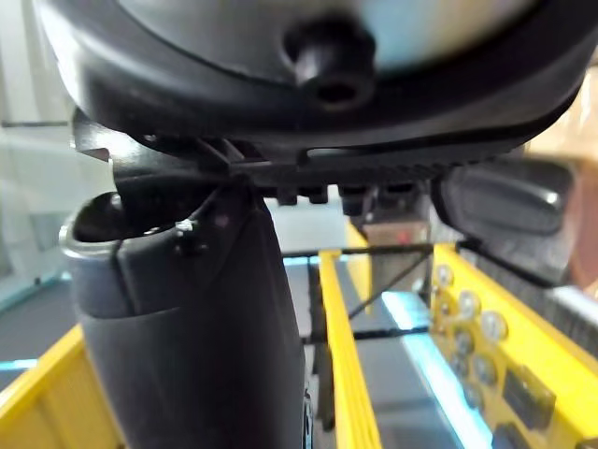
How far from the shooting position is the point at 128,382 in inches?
2.83

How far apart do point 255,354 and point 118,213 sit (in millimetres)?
54

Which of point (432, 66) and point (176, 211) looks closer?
point (432, 66)

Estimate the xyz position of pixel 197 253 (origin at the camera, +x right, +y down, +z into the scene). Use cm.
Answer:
(-2.6, 0.6, 6.8)

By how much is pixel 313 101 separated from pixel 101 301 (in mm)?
67

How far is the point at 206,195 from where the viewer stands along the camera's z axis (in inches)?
2.95

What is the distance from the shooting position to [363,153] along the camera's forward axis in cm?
5.6

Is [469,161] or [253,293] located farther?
[253,293]

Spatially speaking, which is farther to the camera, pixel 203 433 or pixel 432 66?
pixel 203 433

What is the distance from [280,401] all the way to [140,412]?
0.04 meters

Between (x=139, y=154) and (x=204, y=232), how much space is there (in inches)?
0.91

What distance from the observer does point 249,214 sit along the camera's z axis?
8.2 cm

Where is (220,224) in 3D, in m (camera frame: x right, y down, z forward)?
(-0.022, -0.001, 0.073)

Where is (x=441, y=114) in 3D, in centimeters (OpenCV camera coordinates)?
(2.3, -1.9, 4.7)

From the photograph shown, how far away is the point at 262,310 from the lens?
8.2cm

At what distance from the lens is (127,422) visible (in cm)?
7.7

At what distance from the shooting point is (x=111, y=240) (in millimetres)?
70

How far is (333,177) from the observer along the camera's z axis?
6.7 centimetres

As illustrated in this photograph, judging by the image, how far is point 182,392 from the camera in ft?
0.23

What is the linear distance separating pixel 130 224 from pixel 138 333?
2.9 cm

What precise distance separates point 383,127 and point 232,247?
48 mm
